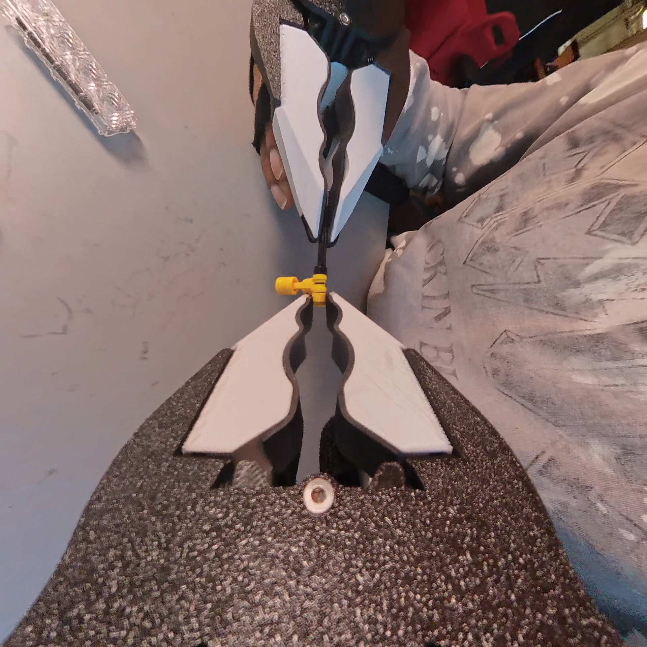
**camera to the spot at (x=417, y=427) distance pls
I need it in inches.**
2.7

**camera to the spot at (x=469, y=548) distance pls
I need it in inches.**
1.8

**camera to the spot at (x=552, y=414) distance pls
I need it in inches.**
7.0

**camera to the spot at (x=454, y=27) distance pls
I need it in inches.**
28.0

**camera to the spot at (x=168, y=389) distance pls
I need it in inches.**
6.7

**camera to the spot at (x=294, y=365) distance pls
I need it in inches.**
4.0

